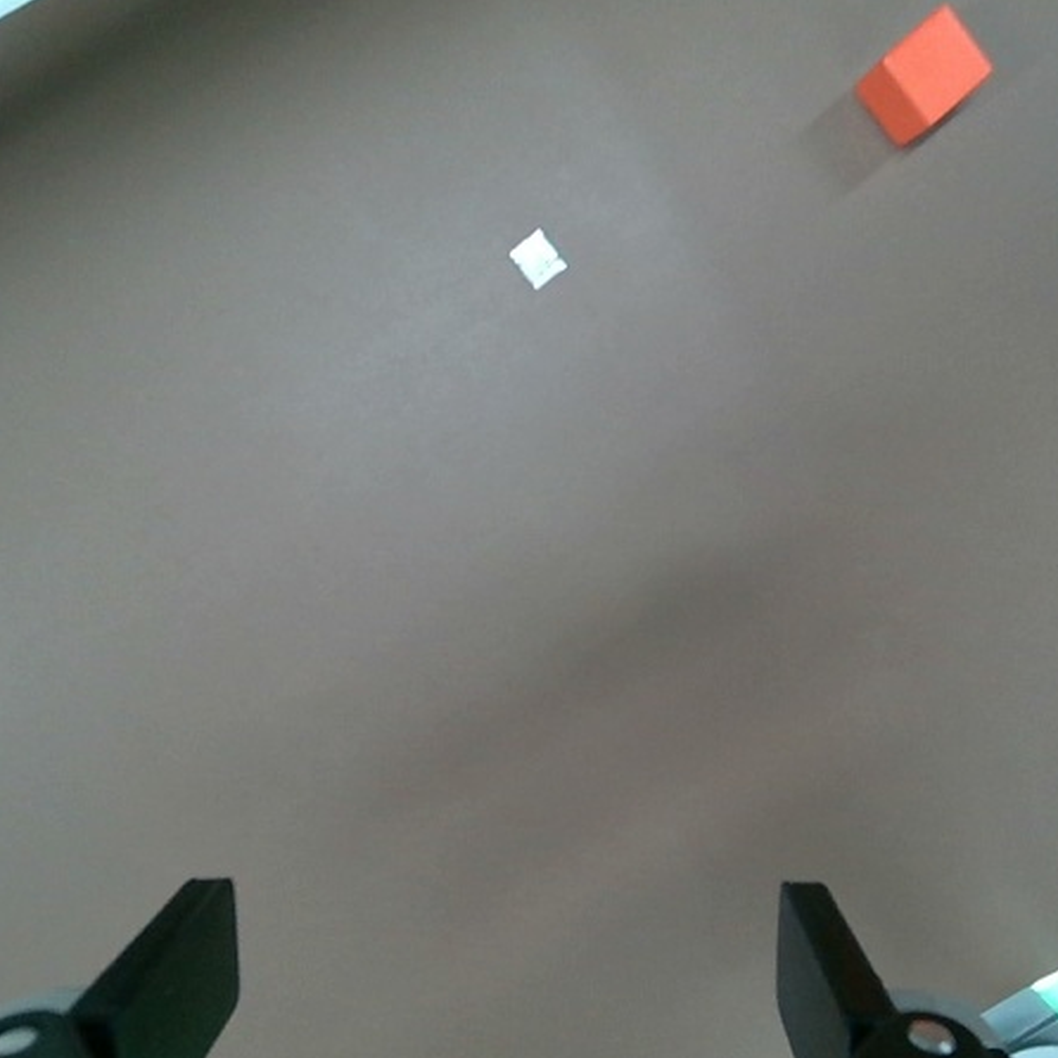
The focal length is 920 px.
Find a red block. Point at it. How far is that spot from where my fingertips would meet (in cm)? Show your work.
Where the fingertips would meet: at (512, 900), depth ≈ 16.4 cm
Red block: at (923, 79), depth ≈ 53.6 cm
Forward = object depth − fingertip depth = 53.6 − 16.4 = 37.2 cm
Right of the fingertips ≈ 21.8 cm
Down from the fingertips ≈ -34.1 cm
Straight-line distance = √(forward² + right² + down²) = √(37.2² + 21.8² + (-34.1)²) = 55.0 cm
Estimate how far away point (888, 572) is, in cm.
63.1
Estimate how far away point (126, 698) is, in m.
0.61
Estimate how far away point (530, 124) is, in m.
0.57
